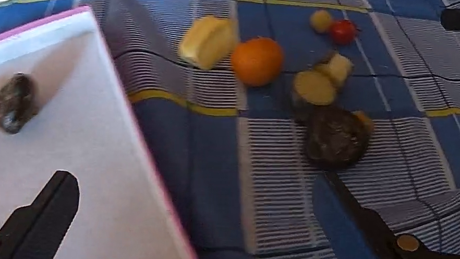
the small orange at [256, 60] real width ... 1.7 in
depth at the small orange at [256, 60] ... 9.4 in
